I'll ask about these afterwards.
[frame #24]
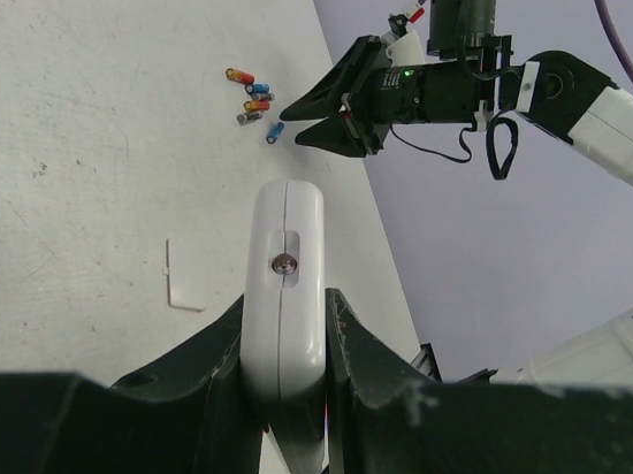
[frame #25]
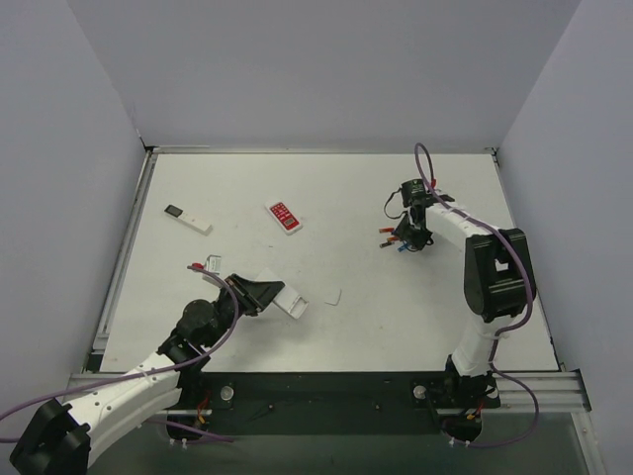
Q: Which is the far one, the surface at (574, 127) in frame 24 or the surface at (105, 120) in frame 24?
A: the surface at (574, 127) in frame 24
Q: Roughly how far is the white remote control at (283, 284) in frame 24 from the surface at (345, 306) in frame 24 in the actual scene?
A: about 3.1 cm
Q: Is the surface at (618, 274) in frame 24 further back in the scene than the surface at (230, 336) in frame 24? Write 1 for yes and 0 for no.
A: 1
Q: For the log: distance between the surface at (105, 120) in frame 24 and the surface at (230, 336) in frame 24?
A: about 25.3 cm
